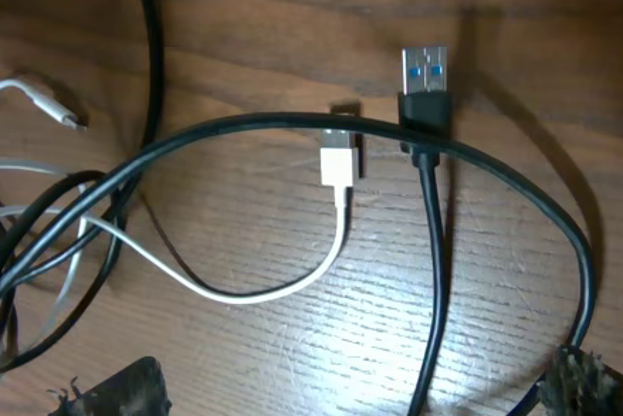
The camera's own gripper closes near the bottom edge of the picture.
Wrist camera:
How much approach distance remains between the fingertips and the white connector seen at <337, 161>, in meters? 0.090 meters.
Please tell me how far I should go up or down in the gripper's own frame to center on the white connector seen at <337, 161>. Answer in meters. 0.025 meters up.
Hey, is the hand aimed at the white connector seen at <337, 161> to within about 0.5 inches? Nope.
